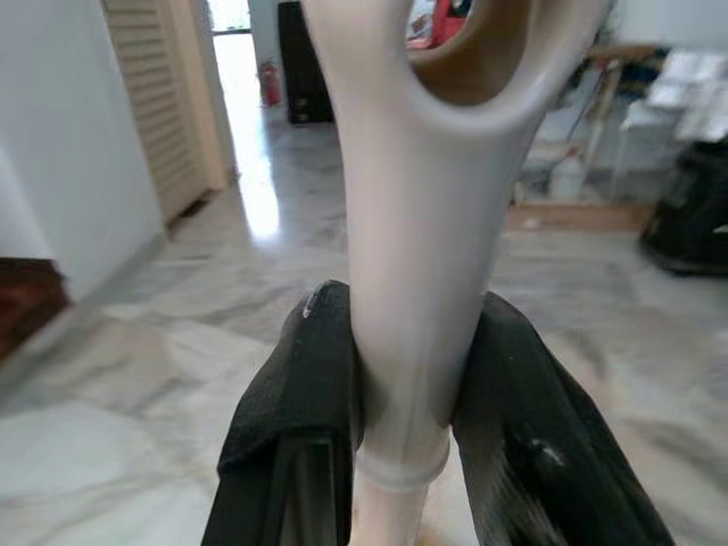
Work out which of pixel (439, 321) and pixel (706, 472) is closer to the camera. Pixel (439, 321)
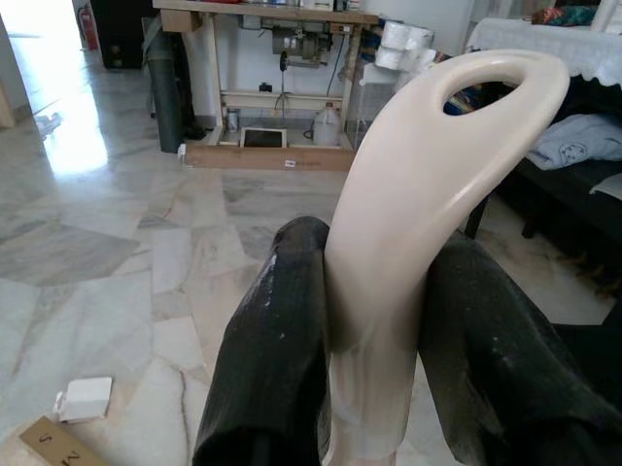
Work out which of pixel (124, 341) and pixel (464, 276) is closer to the camera. Pixel (464, 276)
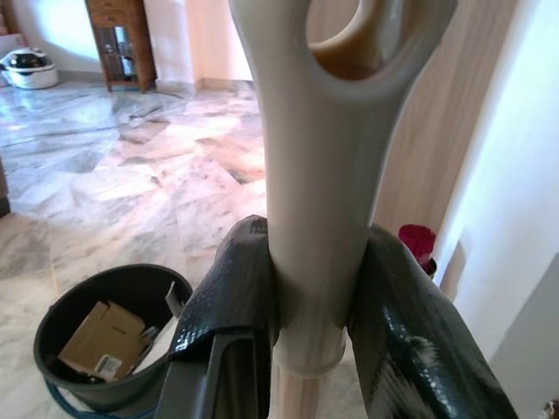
Work out which of pixel (193, 262) and pixel (38, 347) is closer to the camera. Pixel (38, 347)
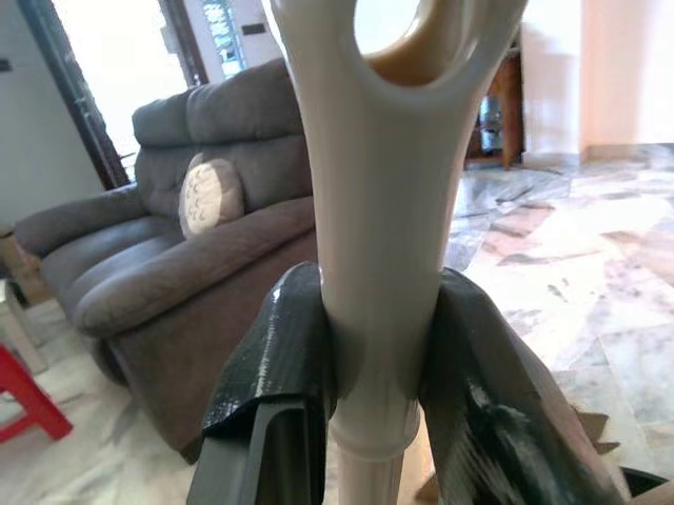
Work out which of pixel (396, 377) and pixel (638, 458) is closer to the camera. Pixel (396, 377)
